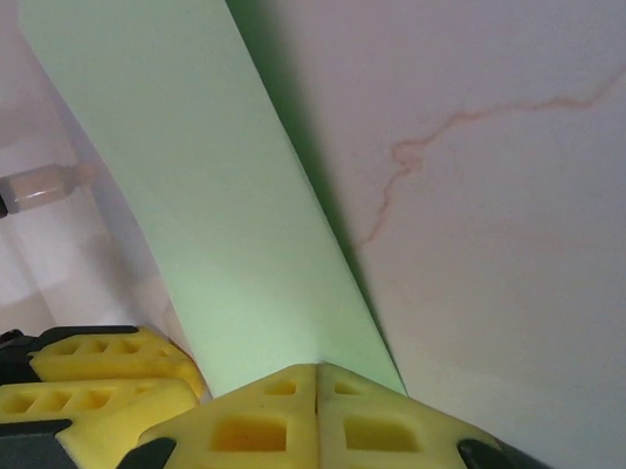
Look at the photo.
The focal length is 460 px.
| shallower of pixel (36, 423) and pixel (351, 285) | pixel (351, 285) |
| distance camera to pixel (43, 442) | 133 mm |
| which nearer pixel (220, 158) vs pixel (475, 416) | pixel (475, 416) |
| pixel (284, 391) distance from viewpoint | 83 mm |
| pixel (36, 423) → pixel (43, 442) length | 7 mm |
| pixel (400, 324) camera depth | 70 mm |
| pixel (284, 391)–pixel (220, 158) distance | 45 mm |
| direct distance pixel (351, 285)–pixel (475, 416) | 26 mm |
